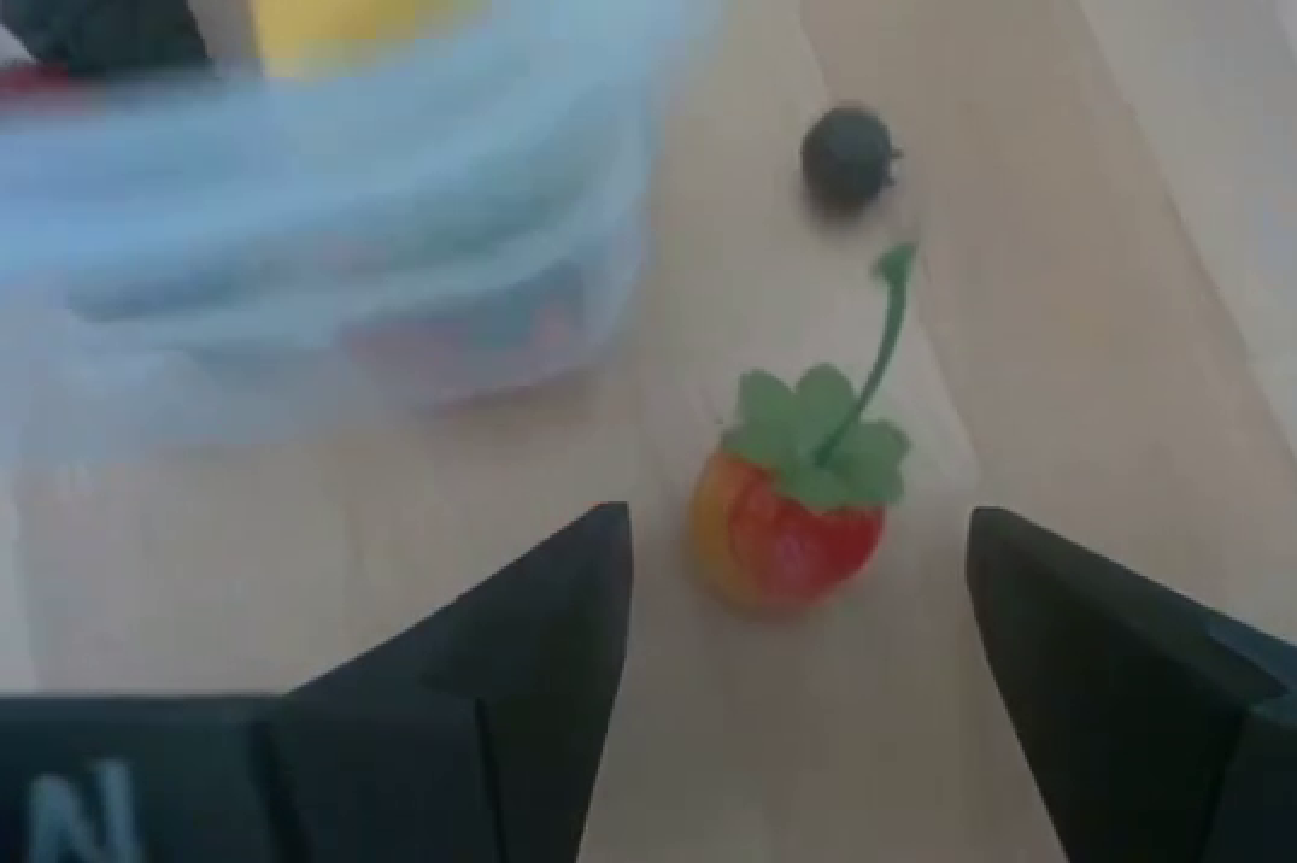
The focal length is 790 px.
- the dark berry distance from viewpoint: 13 centimeters
